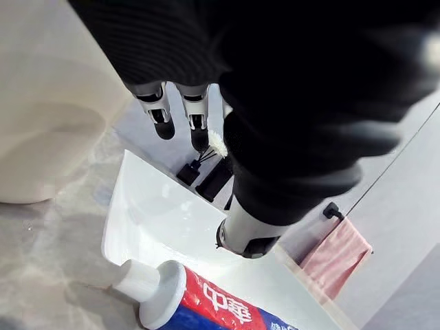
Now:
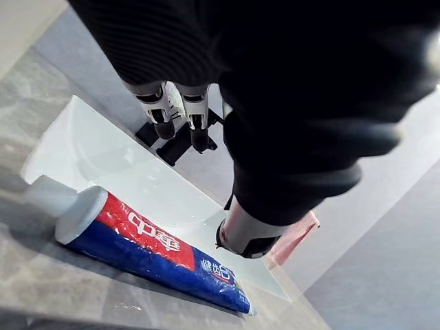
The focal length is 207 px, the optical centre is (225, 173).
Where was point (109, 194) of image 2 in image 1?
[185, 268]
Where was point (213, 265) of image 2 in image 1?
[282, 328]
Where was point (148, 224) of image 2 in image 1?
[218, 292]
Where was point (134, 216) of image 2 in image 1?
[206, 287]
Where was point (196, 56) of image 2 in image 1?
on the gripper
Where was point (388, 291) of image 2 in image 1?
out of view
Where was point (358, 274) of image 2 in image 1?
[425, 306]
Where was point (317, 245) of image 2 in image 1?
[372, 275]
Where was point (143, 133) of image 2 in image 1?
[183, 173]
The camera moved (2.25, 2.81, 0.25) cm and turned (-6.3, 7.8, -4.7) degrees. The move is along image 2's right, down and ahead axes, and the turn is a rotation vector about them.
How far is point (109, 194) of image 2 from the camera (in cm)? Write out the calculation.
Match in image 1: (185, 268)
Lens distortion: small
Corrected for the turn = (185, 268) rotated by (6.3, -7.8, 4.7) degrees = (150, 240)
Parallax in y = 240 - 194 = 46 px
Pixels from centre = 240 - 173 = 67 px
Depth = (focal length · move down - pixels from centre · move ahead) / parallax = (207 · 2.81 - 67 · 0.25) / 46 = (581.67 - 16.75) / 46 = 564.92 / 46 = 12.3 cm
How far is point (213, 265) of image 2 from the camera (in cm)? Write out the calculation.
Match in image 1: (282, 328)
Lens distortion: small
Corrected for the turn = (282, 328) rotated by (6.3, -7.8, 4.7) degrees = (239, 295)
Parallax in y = 295 - 265 = 30 px
Pixels from centre = 295 - 173 = 122 px
Depth = (focal length · move down - pixels from centre · move ahead) / parallax = (207 · 2.81 - 122 · 0.25) / 30 = (581.67 - 30.5) / 30 = 551.17 / 30 = 18.4 cm
